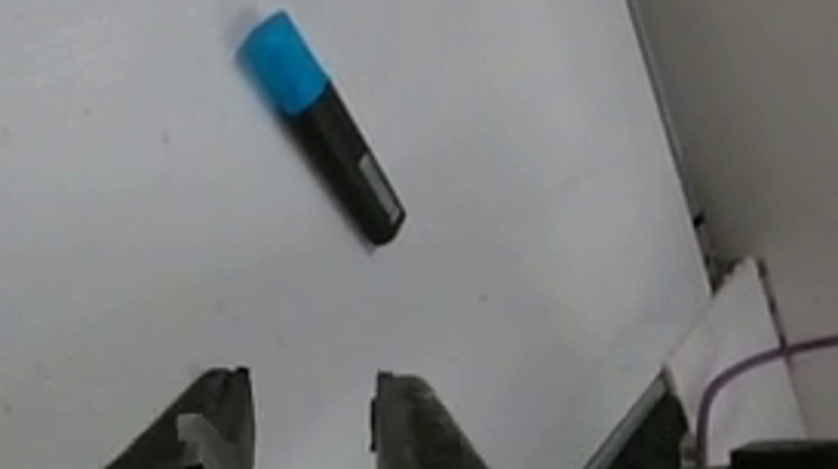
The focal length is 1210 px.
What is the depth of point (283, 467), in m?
0.44
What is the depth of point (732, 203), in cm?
85.6
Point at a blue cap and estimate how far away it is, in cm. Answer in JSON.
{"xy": [277, 53], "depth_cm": 45.9}
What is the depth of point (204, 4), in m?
0.45
